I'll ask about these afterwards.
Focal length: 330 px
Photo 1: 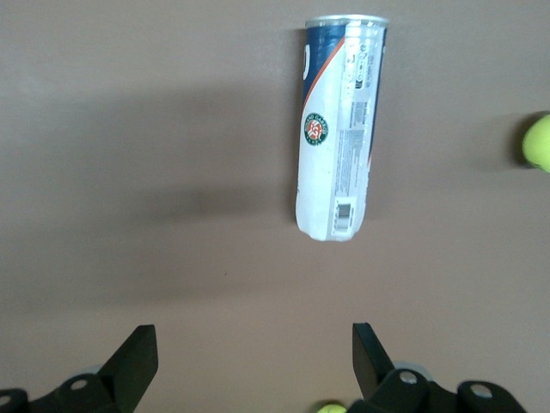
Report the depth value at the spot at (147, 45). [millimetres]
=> It's roughly 331 millimetres from the lens.
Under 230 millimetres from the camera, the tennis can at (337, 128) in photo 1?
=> no
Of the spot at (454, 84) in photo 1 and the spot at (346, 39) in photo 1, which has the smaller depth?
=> It looks like the spot at (346, 39) in photo 1 is nearer.
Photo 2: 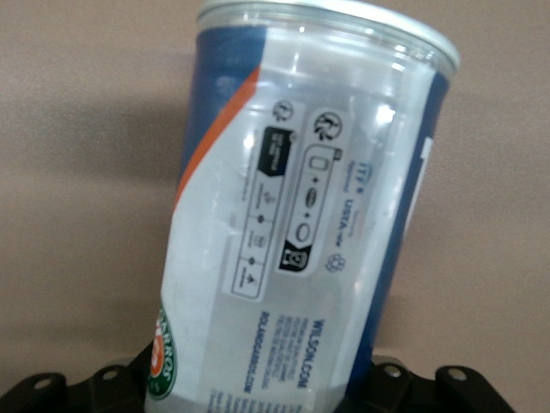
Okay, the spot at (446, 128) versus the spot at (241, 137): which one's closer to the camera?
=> The nearer one is the spot at (241, 137).
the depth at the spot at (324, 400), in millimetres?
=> Somewhere near 90 millimetres.
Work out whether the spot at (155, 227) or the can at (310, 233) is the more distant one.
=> It would be the spot at (155, 227).
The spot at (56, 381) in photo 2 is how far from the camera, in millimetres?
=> I'd estimate 105 millimetres.
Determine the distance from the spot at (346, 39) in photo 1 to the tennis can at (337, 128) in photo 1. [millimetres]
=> Somewhere around 73 millimetres.
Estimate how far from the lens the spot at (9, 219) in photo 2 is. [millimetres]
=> About 148 millimetres.
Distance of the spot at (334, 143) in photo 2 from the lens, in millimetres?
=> Maybe 75 millimetres.
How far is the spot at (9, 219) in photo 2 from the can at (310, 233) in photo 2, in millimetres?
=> It comes to 145 millimetres.
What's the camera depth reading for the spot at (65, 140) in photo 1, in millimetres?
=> It's about 365 millimetres away.
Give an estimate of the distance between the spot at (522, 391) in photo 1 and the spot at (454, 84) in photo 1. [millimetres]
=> I'd say 503 millimetres.
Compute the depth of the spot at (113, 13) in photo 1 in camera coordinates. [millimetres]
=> Estimated at 320 millimetres.
